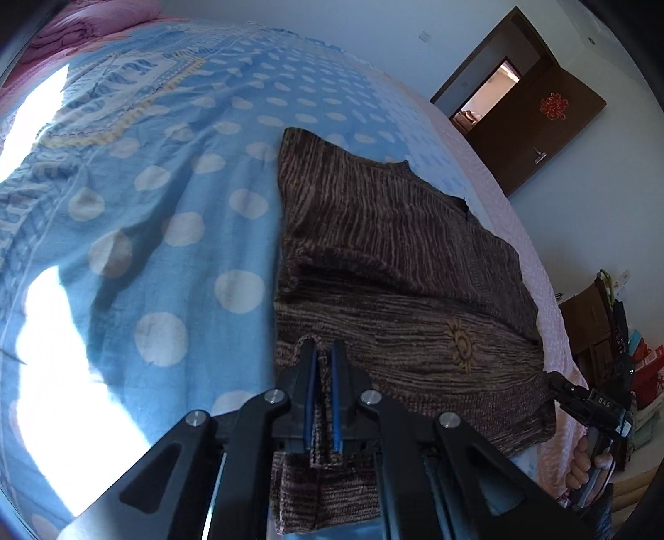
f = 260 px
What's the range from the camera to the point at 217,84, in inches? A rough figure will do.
10 inches
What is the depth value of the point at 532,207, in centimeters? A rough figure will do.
164 centimeters
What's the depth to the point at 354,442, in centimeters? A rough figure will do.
6 centimeters
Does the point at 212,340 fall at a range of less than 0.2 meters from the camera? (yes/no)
Yes
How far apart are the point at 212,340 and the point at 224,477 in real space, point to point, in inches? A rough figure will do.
4 inches
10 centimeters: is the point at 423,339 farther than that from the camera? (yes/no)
Yes
